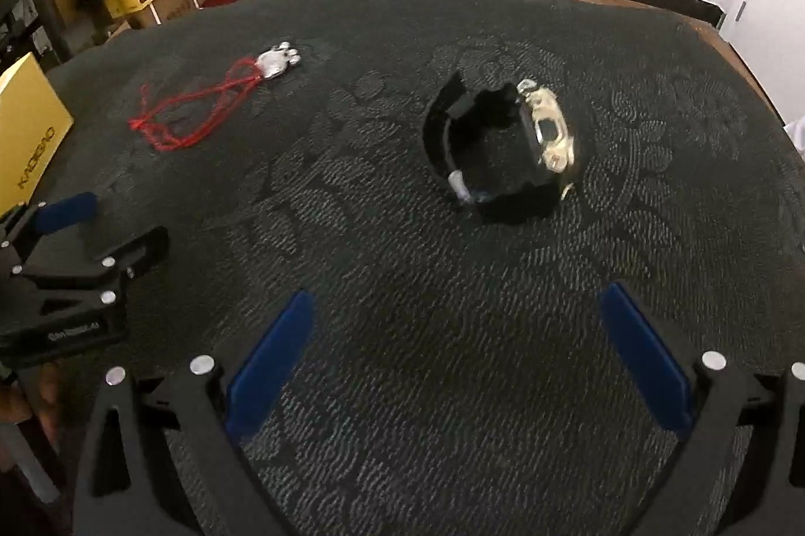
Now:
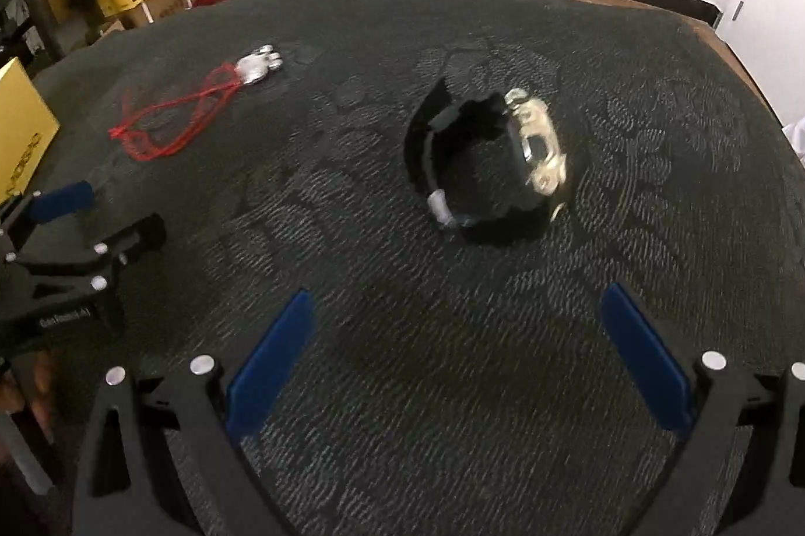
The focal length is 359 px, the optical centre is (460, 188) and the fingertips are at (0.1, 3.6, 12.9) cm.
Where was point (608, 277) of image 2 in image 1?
[615, 255]
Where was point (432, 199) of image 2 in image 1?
[451, 178]
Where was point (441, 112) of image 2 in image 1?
[457, 101]
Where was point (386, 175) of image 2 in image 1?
[405, 160]
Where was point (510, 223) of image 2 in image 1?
[523, 201]
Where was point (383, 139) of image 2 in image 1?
[401, 128]
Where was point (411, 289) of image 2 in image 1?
[430, 265]
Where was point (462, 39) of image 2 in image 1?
[473, 37]
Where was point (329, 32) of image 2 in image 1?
[340, 32]
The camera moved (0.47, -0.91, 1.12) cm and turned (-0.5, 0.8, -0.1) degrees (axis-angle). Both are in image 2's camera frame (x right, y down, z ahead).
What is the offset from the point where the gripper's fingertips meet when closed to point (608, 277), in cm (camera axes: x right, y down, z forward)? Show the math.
In image 1: (615, 255)
Lens distortion: too large to triangulate
Estimated depth ≈ 14.5 cm
Right of the camera ≈ 6.5 cm
Down from the camera ≈ 3.9 cm
Offset = (right, down, depth) - fingertips = (6.5, 3.9, 14.5) - (0.1, 3.6, 12.9) = (6.4, 0.3, 1.6) cm
Is that point where the fingertips would close? no
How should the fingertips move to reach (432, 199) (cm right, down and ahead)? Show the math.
In image 1: (451, 178)
Lens distortion: small
Without the rotation = (451, 178) rotated by (0.5, -0.8, 0.1) degrees = (446, 175)
Shift in y = 175 - 199 = -24 px
Pixels from centre = 175 - 188 = -13 px
Depth = (focal length · move down - pixels from centre · move ahead) / shift = (359 · (-0.91) - (-13) · 1.12) / (-24) = (-326.69 - (-14.56)) / (-24) = -312.13 / (-24) = 13.0 cm
Right of the camera = (x - centre x) · depth / focal length = (432 - 460) · 13.0 / 359 = -1.0 cm
Down from the camera = (y - centre y) · depth / focal length = (199 - 188) · 13.0 / 359 = 0.4 cm
Offset = (right, down, depth) - fingertips = (-1.0, 0.4, 13.0) - (0.1, 3.6, 12.9) = (-1.1, -3.2, 0.1) cm
Is that point where the fingertips would close? no
